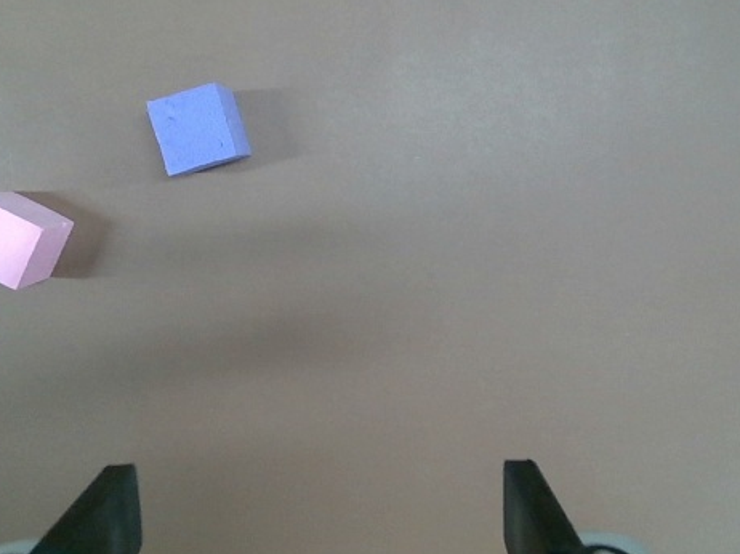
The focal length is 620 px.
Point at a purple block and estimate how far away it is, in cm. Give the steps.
Position in the image: (197, 125)
Edge pixels: (187, 91), (209, 166)
Size in the image = √((209 - 187)² + (166 - 91)²) = 78 px
Actual size ≈ 6.2 cm
Distance from the camera = focal length × actual size / size in the image = 620 × 6.2 / 78 = 49.3 cm
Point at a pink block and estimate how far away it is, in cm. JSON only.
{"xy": [10, 240], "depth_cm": 50.9}
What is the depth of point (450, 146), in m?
0.556
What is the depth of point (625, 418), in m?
0.587
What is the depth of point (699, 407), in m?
0.584
